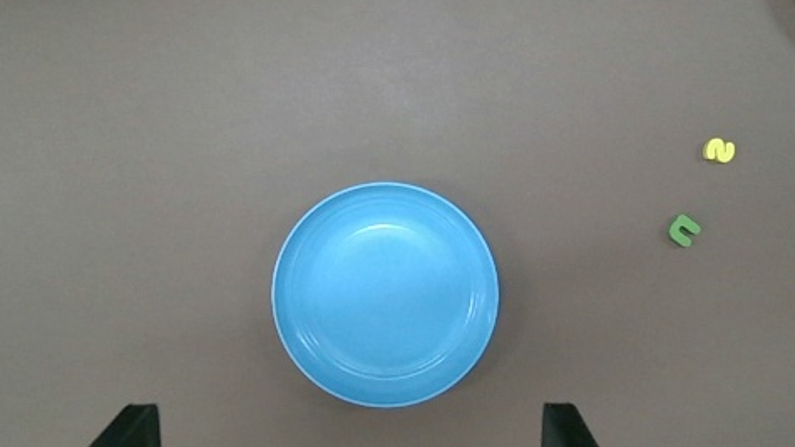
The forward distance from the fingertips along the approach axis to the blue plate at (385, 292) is 41.2 centimeters.
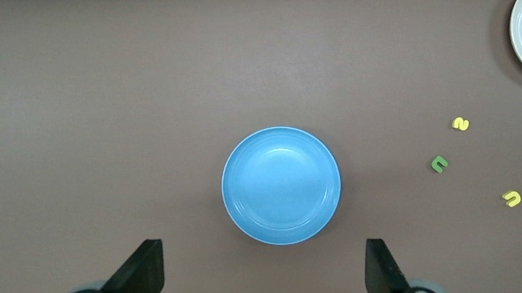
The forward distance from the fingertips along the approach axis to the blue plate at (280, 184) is 41.8 centimeters.
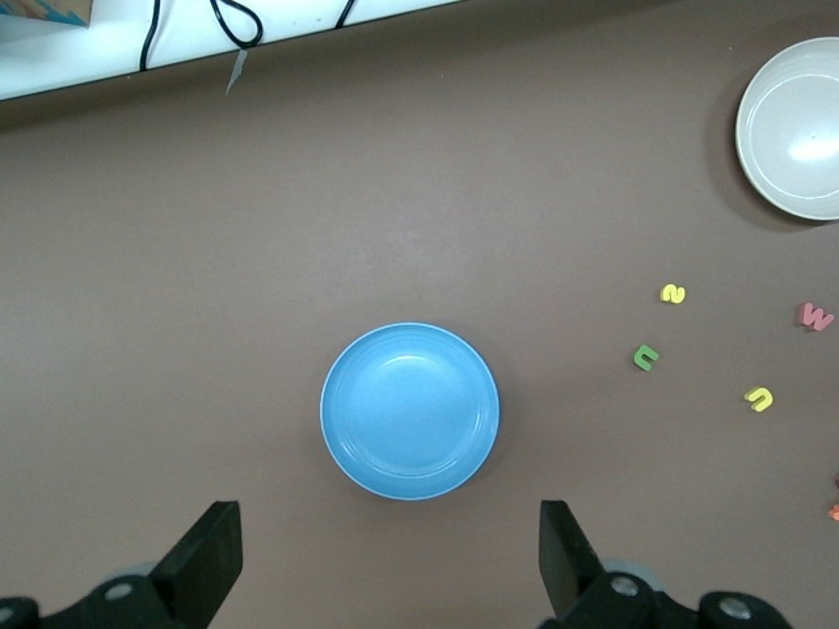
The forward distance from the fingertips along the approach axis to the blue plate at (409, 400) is 40.8 centimeters.
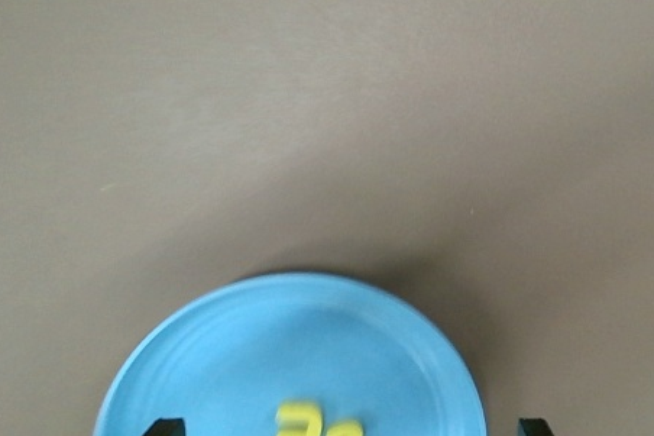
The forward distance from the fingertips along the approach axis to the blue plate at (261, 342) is 12.6 centimeters.
